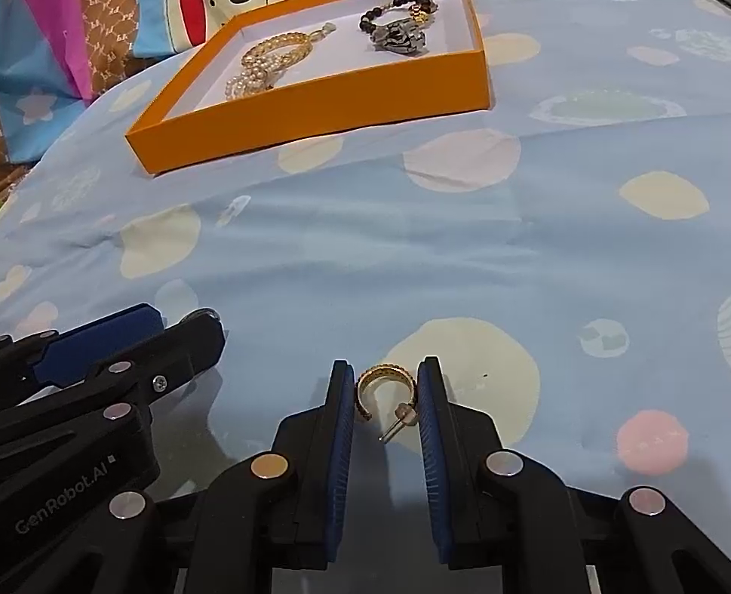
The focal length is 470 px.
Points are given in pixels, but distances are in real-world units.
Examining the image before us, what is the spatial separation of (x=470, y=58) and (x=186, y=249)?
158mm

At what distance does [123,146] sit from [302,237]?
0.235 meters

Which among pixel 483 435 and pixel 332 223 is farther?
pixel 332 223

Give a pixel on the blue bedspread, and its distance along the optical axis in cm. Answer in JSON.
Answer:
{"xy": [649, 282], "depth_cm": 12.8}

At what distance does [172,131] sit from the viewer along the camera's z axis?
23.9 centimetres

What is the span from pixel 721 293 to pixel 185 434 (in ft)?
0.598

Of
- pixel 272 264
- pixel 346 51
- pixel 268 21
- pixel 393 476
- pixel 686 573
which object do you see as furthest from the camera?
pixel 268 21

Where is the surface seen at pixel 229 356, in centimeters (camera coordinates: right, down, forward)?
(-4.9, 2.2, 16.2)

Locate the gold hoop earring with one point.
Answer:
[382, 388]

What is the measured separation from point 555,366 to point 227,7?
1.733 feet

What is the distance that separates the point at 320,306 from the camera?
6.44 inches

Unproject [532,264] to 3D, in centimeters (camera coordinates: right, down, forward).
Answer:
(5.5, -1.0, 14.7)

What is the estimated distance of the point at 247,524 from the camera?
0.221 feet

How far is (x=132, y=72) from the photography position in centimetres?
51.7

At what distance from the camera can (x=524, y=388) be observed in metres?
0.123

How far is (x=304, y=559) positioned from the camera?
6.9 cm

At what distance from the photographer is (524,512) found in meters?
0.068

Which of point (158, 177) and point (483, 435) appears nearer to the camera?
point (483, 435)

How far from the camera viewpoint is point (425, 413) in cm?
10.3
